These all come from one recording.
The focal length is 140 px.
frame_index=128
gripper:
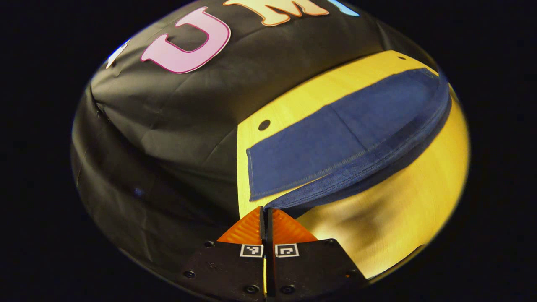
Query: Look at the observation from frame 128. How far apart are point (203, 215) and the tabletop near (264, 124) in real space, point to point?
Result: ~20.4 inches
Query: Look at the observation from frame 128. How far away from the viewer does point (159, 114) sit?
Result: ~16.3 inches
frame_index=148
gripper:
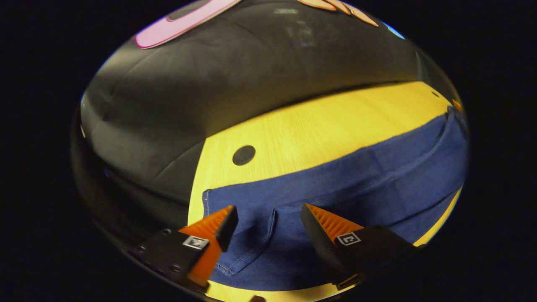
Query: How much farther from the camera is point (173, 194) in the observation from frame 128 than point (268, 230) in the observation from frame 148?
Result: 12.4 inches
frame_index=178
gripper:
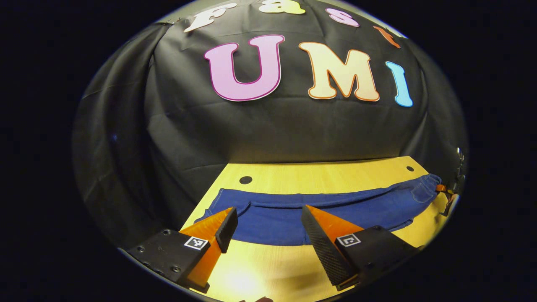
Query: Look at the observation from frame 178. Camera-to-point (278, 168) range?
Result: ~23.4 inches
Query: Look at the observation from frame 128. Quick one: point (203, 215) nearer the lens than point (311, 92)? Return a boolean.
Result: false
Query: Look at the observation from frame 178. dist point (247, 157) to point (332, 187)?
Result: ~15.6 inches
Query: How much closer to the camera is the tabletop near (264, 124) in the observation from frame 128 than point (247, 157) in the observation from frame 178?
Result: 5.6 inches
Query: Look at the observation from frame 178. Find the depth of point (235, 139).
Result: ~22.5 inches
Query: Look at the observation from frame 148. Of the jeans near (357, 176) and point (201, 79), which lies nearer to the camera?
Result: the jeans near (357, 176)
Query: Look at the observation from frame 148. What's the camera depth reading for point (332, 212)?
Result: ~5.4 inches
